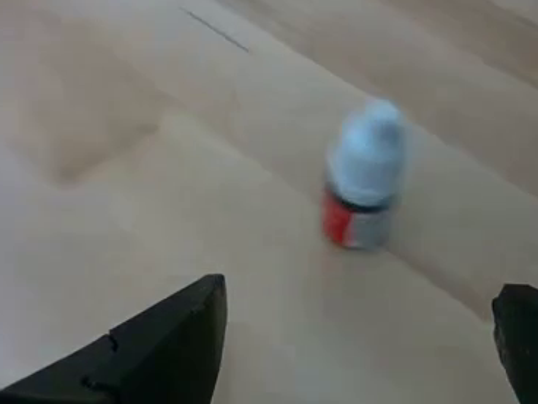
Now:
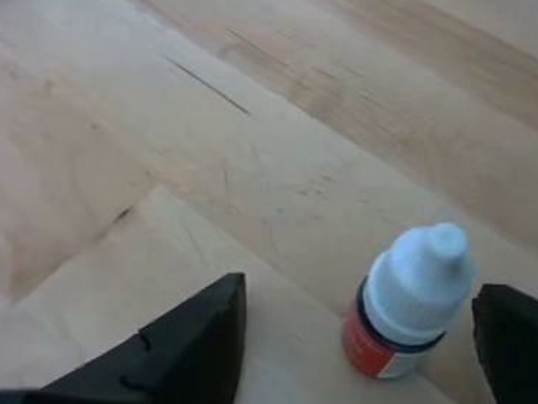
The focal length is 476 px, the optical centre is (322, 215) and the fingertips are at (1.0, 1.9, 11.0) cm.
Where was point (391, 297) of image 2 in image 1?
[350, 165]
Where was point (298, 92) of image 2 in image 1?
[293, 36]
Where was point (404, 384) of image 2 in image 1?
[375, 255]
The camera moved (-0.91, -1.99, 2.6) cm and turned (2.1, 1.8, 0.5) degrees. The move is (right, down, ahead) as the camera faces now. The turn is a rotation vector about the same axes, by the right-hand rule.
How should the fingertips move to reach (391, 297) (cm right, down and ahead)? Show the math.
Same point in image 1: (350, 165)
Lens distortion: small
Corrected for the turn = (350, 165) rotated by (-2.1, -1.8, -0.5) degrees = (335, 182)
Disparity in y = 182 - 297 = -115 px
Pixels from centre = 182 - 215 = -33 px
Depth = (focal length × move down - pixels from centre × move ahead) / disparity = (476 × (-1.99) - (-33) × 2.6) / (-115) = (-947.24 - (-85.8)) / (-115) = -861.44 / (-115) = 7.5 cm
Right of the camera = (x - centre x) × depth / focal length = (391 - 322) × 7.5 / 476 = 1.1 cm
Down from the camera = (y - centre y) × depth / focal length = (297 - 215) × 7.5 / 476 = 1.3 cm
From the fingertips = (right, down, depth) - fingertips = (1.1, 1.3, 7.5) - (1.0, 1.9, 11.0) = (0.1, -0.6, -3.5) cm
Would the fingertips close on that exact spot? maybe
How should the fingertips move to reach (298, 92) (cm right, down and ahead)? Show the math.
Same point in image 1: (293, 36)
Lens distortion: small
Corrected for the turn = (293, 36) rotated by (-2.1, -1.8, -0.5) degrees = (277, 56)
Disparity in y = 56 - 92 = -36 px
Pixels from centre = 56 - 215 = -159 px
Depth = (focal length × move down - pixels from centre × move ahead) / disparity = (476 × (-1.99) - (-159) × 2.6) / (-36) = (-947.24 - (-413.4)) / (-36) = -533.84 / (-36) = 14.8 cm
Right of the camera = (x - centre x) × depth / focal length = (298 - 322) × 14.8 / 476 = -0.7 cm
Down from the camera = (y - centre y) × depth / focal length = (92 - 215) × 14.8 / 476 = -3.8 cm
From the fingertips = (right, down, depth) - fingertips = (-0.7, -3.8, 14.8) - (1.0, 1.9, 11.0) = (-1.7, -5.7, 3.8) cm
Would the fingertips close on that exact spot? no
